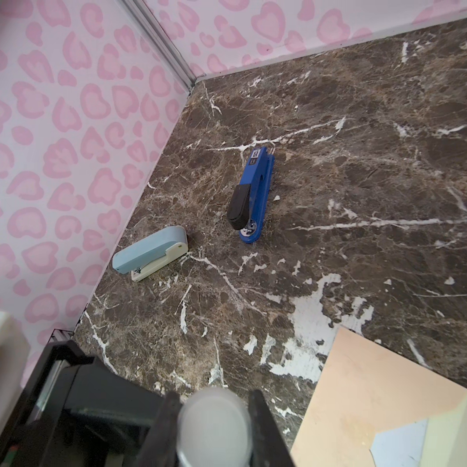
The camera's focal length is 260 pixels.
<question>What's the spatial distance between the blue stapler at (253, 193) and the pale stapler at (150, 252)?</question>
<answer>About 21 centimetres.</answer>
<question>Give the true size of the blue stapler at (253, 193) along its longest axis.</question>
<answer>About 14 centimetres.</answer>
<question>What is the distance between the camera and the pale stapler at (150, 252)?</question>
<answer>About 47 centimetres.</answer>
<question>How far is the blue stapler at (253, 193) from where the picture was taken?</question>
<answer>About 40 centimetres.</answer>
